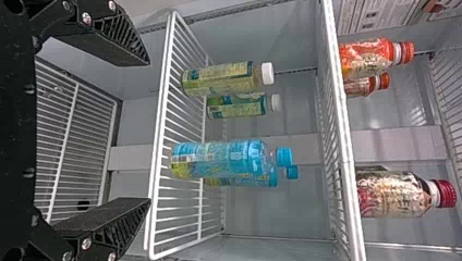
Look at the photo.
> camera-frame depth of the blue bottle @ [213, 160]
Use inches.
Around 15.1 in
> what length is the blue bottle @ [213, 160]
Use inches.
Around 7.9 in
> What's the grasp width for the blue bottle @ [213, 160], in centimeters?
Around 5.7 cm
